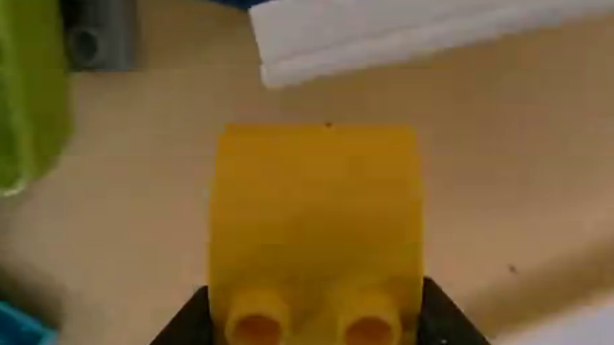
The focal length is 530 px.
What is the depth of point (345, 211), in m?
0.079
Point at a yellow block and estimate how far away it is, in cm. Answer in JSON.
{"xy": [315, 253], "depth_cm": 7.9}
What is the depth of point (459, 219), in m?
0.140
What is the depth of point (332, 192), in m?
0.080
